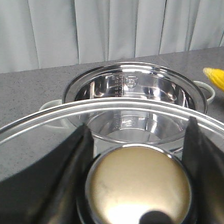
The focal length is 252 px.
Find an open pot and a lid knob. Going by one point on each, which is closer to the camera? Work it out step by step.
Open pot: pixel (133, 82), depth ≈ 52.5 cm
Lid knob: pixel (140, 188), depth ≈ 9.0 cm
Depths: 9.0 < 52.5
Closer: lid knob
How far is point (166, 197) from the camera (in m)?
0.088
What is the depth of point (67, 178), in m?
0.083
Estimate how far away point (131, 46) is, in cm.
83.9
